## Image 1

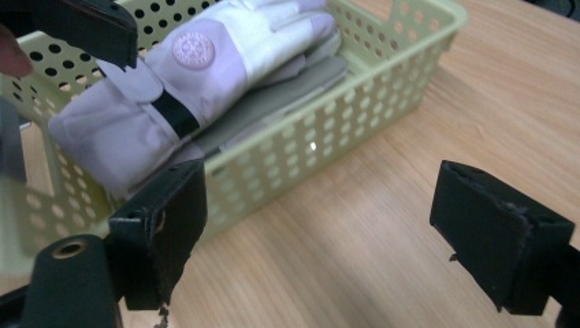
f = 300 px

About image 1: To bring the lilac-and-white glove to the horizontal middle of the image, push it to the right.
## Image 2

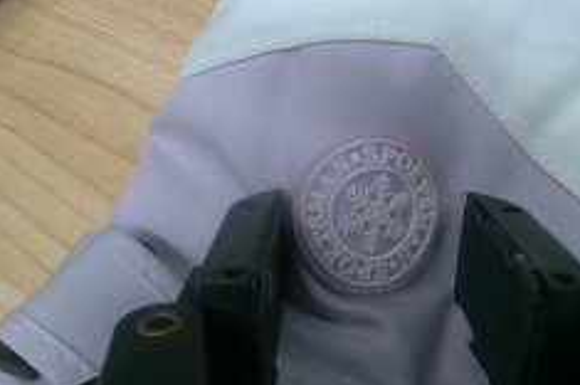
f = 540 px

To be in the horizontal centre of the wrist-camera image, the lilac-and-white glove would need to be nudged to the left.
